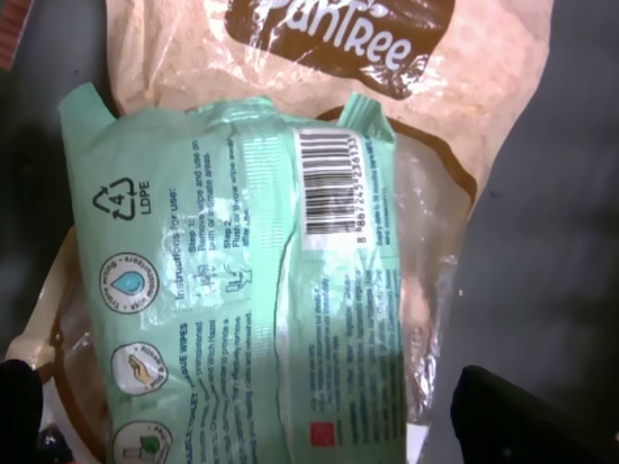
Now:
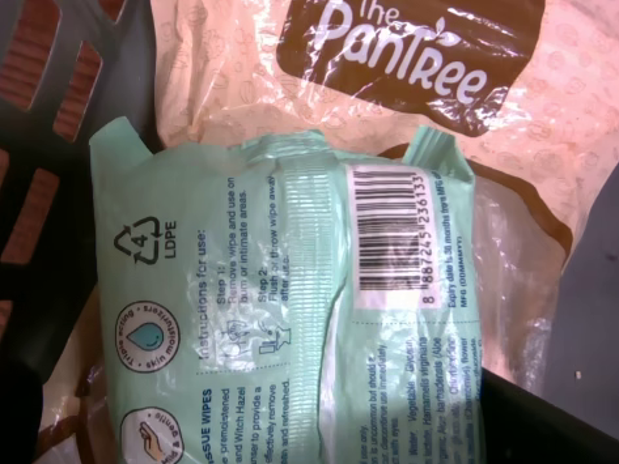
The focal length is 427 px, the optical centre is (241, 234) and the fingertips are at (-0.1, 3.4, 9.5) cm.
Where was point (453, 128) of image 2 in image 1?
[382, 92]
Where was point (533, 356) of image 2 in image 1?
[443, 286]
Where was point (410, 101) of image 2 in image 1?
[345, 67]
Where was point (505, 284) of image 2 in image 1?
[424, 227]
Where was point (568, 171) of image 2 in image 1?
[475, 130]
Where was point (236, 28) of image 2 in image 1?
out of view
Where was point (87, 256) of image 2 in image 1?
[28, 187]
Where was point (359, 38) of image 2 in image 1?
[300, 8]
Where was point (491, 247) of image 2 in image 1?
[412, 197]
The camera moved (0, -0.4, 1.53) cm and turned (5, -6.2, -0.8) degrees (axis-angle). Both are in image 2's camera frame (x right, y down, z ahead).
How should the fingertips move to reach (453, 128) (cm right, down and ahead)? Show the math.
Same point in image 1: (382, 92)
Lens distortion: small, but the shift is too small to rely on once the turn is undone
Depth by eye: about 12.6 cm
Right of the camera = (x - centre x) * depth / focal length = (453 - 241) * 12.6 / 427 = 6.3 cm
Down from the camera = (y - centre y) * depth / focal length = (128 - 234) * 12.6 / 427 = -3.1 cm
From the fingertips = (right, down, depth) - fingertips = (6.3, -3.1, 12.6) - (-0.1, 3.4, 9.5) = (6.4, -6.5, 3.1) cm
Would the fingertips close on that exact spot? no
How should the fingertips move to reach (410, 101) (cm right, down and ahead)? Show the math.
Same point in image 1: (345, 67)
Lens distortion: small, but the shift is too small to rely on once the turn is undone
Depth by eye: about 12.5 cm
Right of the camera = (x - centre x) * depth / focal length = (410 - 241) * 12.5 / 427 = 4.9 cm
Down from the camera = (y - centre y) * depth / focal length = (101 - 234) * 12.5 / 427 = -3.9 cm
From the fingertips = (right, down, depth) - fingertips = (4.9, -3.9, 12.5) - (-0.1, 3.4, 9.5) = (5.0, -7.3, 3.0) cm
Would the fingertips close on that exact spot? no
